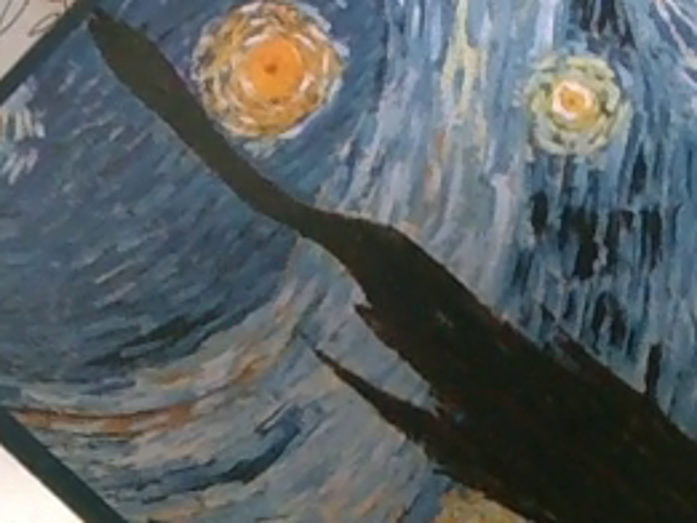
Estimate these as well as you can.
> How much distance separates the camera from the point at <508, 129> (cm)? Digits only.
10.2
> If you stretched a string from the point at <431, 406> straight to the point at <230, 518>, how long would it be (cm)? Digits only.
2.2
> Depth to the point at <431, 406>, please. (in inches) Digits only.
4.0
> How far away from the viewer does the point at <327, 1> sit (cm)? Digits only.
10.5
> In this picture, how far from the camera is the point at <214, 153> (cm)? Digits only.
10.6
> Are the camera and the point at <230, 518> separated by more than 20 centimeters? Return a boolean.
False
